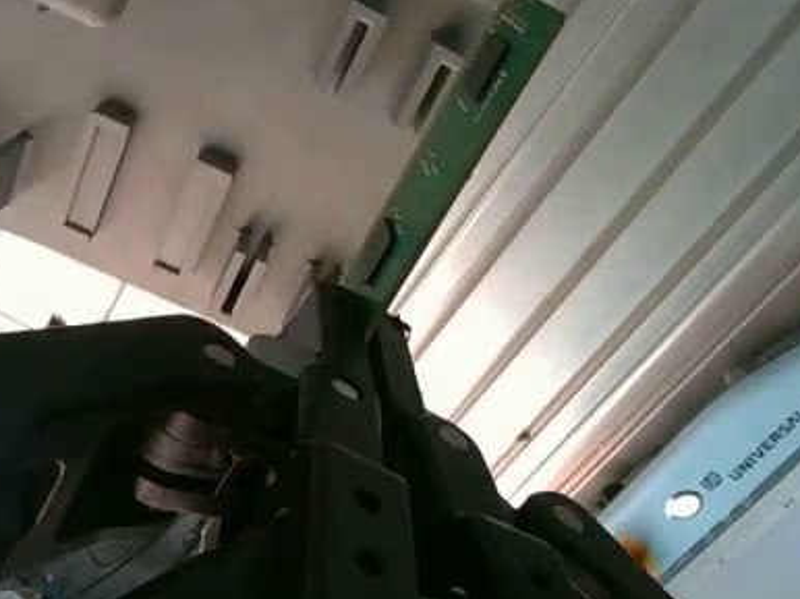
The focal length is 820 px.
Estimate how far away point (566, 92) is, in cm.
34.2
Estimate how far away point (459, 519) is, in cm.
10.8
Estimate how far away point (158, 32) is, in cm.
33.1
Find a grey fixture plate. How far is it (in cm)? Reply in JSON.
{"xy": [197, 40], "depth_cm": 33.2}
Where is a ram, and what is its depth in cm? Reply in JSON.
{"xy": [465, 125], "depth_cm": 15.9}
